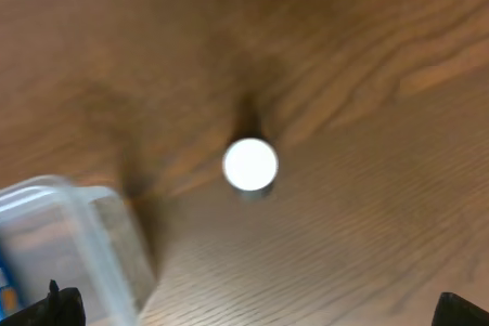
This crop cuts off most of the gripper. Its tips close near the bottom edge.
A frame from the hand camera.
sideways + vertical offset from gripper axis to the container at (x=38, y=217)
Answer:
0.195 metres left and 0.078 metres down.
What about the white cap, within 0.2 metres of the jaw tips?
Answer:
Yes.
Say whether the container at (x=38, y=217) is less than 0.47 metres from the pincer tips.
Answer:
Yes.
